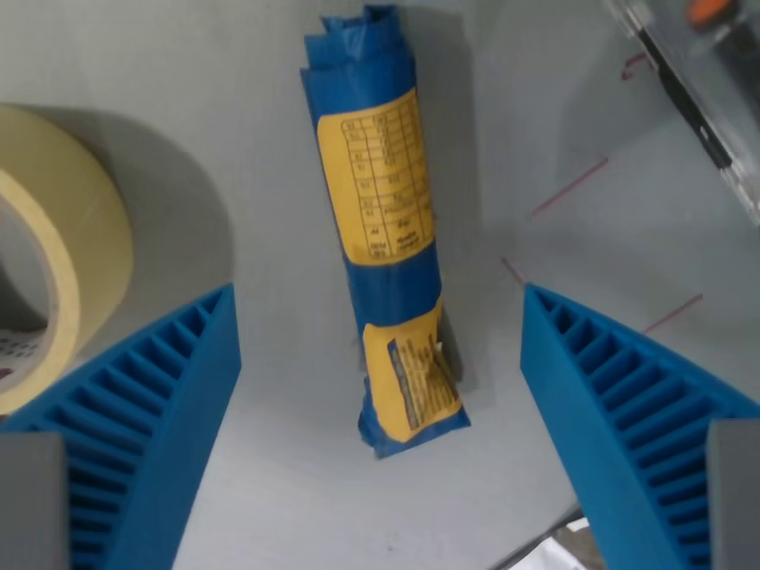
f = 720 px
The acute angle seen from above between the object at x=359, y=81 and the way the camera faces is 13°.
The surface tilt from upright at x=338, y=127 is 57°.
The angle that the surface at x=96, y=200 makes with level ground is 89°.
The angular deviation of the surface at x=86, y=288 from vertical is 1°.
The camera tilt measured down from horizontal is 68°.
